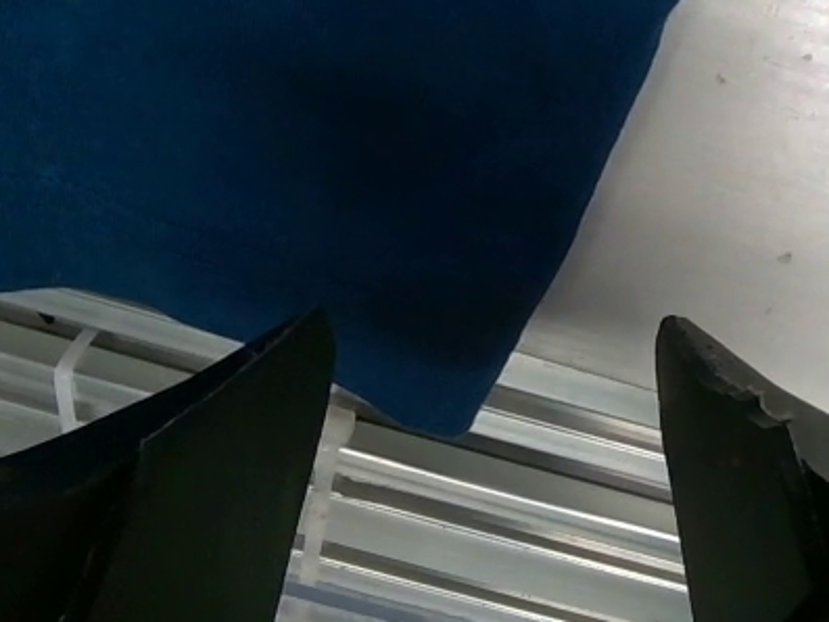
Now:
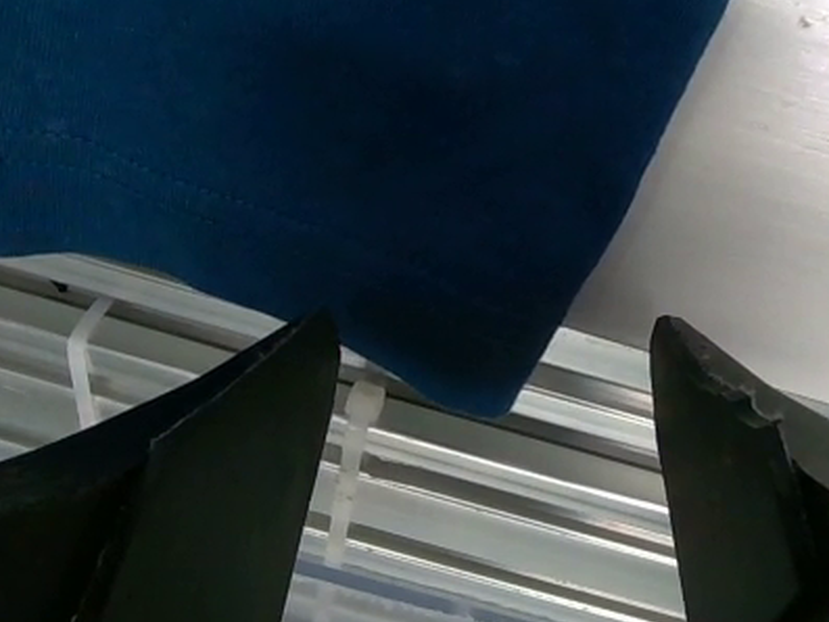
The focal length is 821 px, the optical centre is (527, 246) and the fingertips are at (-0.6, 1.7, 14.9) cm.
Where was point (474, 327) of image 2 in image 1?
[433, 353]
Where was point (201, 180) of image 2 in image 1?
[182, 220]
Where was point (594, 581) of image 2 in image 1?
[556, 594]
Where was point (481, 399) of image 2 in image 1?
[444, 416]
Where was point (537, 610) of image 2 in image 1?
out of view
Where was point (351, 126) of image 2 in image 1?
[319, 170]
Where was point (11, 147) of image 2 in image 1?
[7, 191]
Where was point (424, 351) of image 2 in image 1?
[392, 370]
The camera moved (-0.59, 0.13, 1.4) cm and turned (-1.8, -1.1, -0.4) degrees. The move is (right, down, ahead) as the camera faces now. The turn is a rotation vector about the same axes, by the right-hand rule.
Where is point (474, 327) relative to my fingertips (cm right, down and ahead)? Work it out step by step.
Same point in image 1: (433, 353)
Lens distortion: small
With the camera's turn undone = (433, 353) rotated by (1.8, 1.1, 0.4) degrees = (449, 326)
Shift in x = 449 - 474 = -25 px
Pixels from centre = 449 - 527 = -78 px
Depth = (focal length * move right - pixels from centre * move ahead) / shift = (821 * (-0.59) - (-78) * 1.4) / (-25) = (-484.39 - (-109.2)) / (-25) = -375.19 / (-25) = 15.0 cm
Right of the camera = (x - centre x) * depth / focal length = (474 - 527) * 15.0 / 821 = -1.0 cm
Down from the camera = (y - centre y) * depth / focal length = (327 - 246) * 15.0 / 821 = 1.5 cm
Offset = (right, down, depth) - fingertips = (-1.0, 1.5, 15.0) - (-0.6, 1.7, 14.9) = (-0.4, -0.2, 0.1) cm
Would closing now pinch that exact spot? yes
